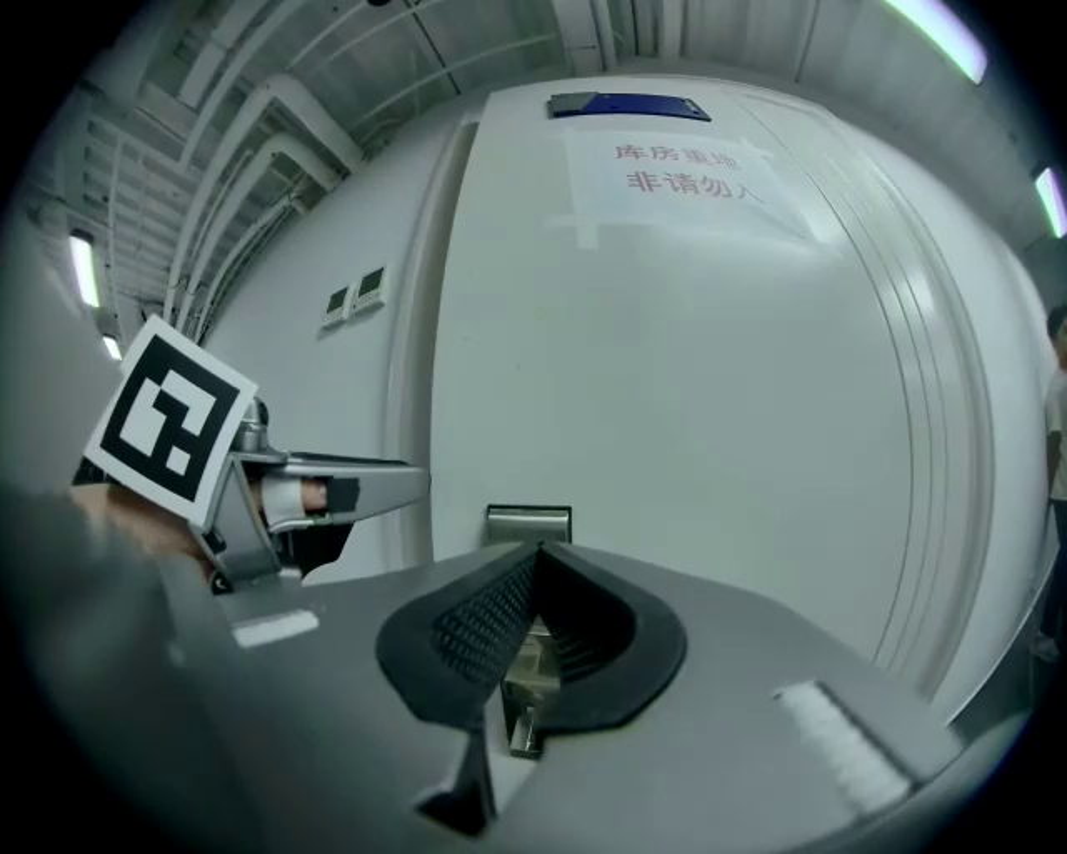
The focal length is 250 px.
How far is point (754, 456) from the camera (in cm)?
16.7
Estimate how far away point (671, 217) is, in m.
0.20
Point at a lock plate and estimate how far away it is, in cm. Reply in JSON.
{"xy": [525, 522], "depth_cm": 19.2}
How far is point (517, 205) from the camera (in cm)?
23.8
